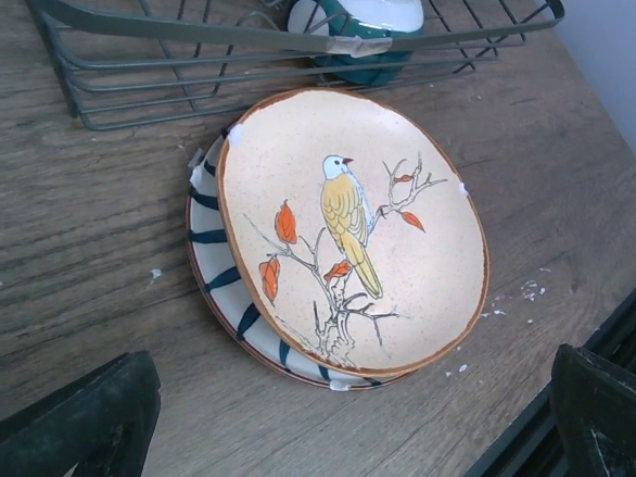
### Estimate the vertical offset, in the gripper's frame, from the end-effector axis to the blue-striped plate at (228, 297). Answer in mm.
60 mm down

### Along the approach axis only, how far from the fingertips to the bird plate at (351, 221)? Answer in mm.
189 mm

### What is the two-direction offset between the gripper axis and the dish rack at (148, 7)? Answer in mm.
145 mm left, 83 mm up

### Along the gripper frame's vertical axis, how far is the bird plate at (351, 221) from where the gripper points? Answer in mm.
50 mm down

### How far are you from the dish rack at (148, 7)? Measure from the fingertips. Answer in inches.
12.2 in

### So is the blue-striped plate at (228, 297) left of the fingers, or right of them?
Left

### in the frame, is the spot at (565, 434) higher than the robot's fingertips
No

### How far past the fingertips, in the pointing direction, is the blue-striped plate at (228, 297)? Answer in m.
0.115 m

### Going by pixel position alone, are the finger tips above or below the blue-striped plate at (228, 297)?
Below

